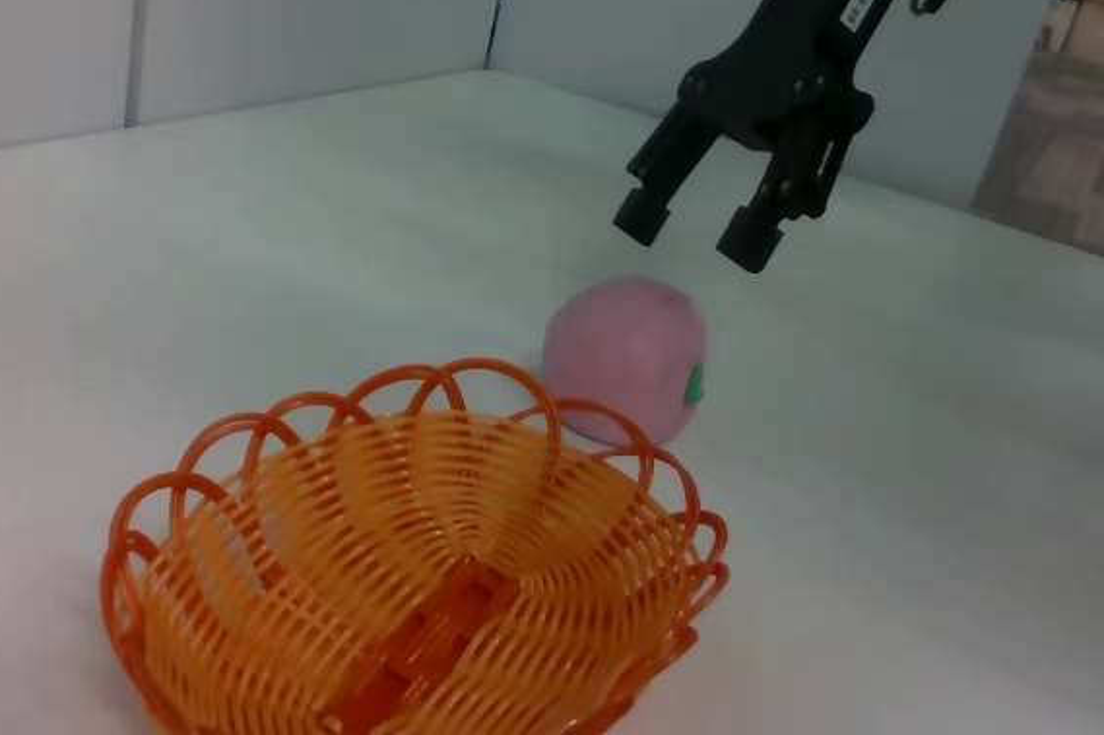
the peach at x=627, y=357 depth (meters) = 0.394
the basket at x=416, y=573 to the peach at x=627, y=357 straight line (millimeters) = 122
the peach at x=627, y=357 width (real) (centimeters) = 5.6
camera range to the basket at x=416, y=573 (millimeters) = 303
